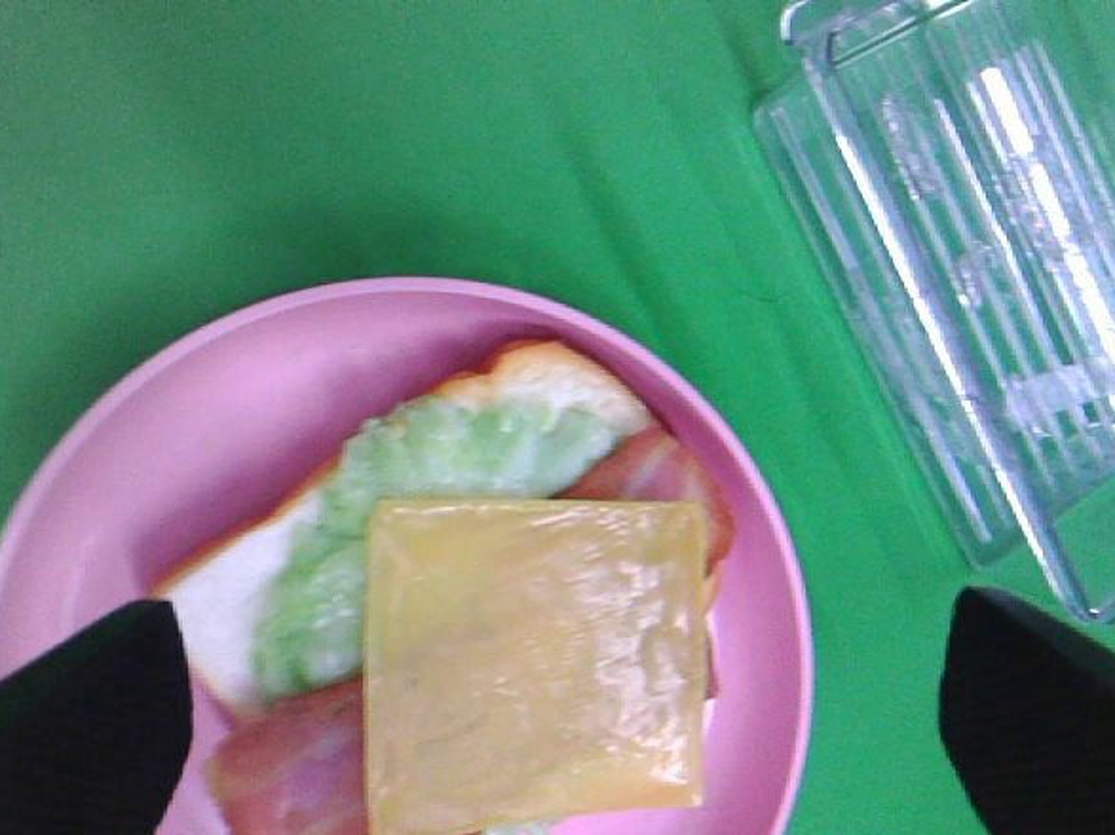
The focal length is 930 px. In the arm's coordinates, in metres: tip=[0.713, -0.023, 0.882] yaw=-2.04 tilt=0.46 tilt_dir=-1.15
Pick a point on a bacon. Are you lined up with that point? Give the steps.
Bacon: pixel (285, 777)
Going straight down, the gripper lands at: (416, 532)
Offset right in the picture: about -0.030 m
Offset up in the picture: about -0.057 m
Picture right, in the arm's axes = (cos(yaw), sin(yaw)) = (cos(-2.04), sin(-2.04)) = (-0.452, -0.892)
Picture up, in the arm's axes = (-sin(yaw), cos(yaw)) = (0.892, -0.452)
Move = offset right * picture right + offset up * picture up = -0.030 * (-0.452, -0.892) + (-0.057) * (0.892, -0.452) = (-0.037, 0.053) m
New position = tip + move = (0.713, -0.023) + (-0.037, 0.053) = (0.676, 0.030) m
Length of the move = sqrt((-0.037)^2 + 0.053^2) = 0.065 m
Lined up (within 0.02 m)? 0.065 >= 0.02, so no
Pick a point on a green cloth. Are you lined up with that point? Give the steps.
Green cloth: pixel (179, 162)
Going straight down, the gripper lands at: (416, 532)
Offset right in the picture: about -0.057 m
Offset up in the picture: about 0.094 m
Picture right, in the arm's axes = (cos(yaw), sin(yaw)) = (cos(-2.04), sin(-2.04)) = (-0.452, -0.892)
Picture up, in the arm's axes = (-sin(yaw), cos(yaw)) = (0.892, -0.452)
Move = offset right * picture right + offset up * picture up = -0.057 * (-0.452, -0.892) + 0.094 * (0.892, -0.452) = (0.110, 0.008) m
New position = tip + move = (0.713, -0.023) + (0.110, 0.008) = (0.823, -0.015) m
Length of the move = sqrt(0.110^2 + 0.008^2) = 0.110 m
Lined up (within 0.02 m)? 0.110 >= 0.02, so no
